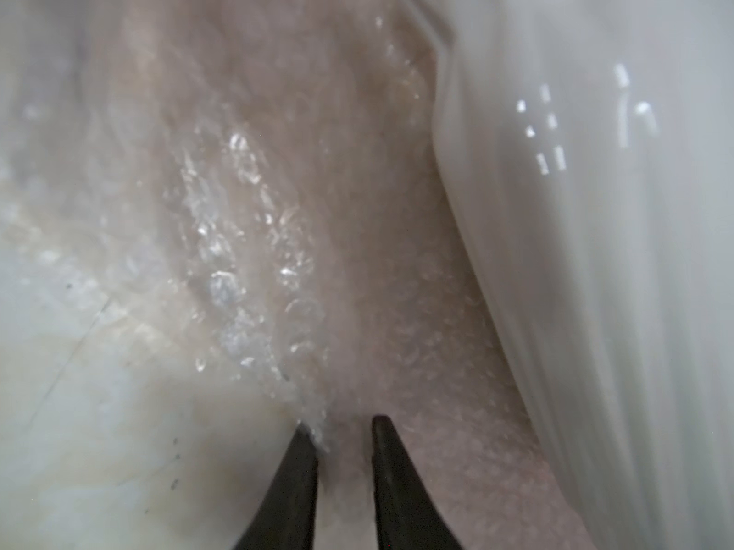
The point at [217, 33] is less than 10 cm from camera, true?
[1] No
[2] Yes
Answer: 2
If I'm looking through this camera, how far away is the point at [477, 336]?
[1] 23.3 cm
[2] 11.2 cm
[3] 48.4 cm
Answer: 2
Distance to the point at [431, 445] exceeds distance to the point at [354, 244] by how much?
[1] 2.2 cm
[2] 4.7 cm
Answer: 1
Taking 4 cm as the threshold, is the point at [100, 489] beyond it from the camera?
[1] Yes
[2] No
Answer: 1
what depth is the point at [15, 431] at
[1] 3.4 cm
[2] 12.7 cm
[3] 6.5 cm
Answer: 3
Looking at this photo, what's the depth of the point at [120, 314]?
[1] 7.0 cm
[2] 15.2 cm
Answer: 1
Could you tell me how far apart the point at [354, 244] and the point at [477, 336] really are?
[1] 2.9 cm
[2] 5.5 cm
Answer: 2
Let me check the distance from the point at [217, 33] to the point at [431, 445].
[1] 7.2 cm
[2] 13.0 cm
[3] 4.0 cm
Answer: 2
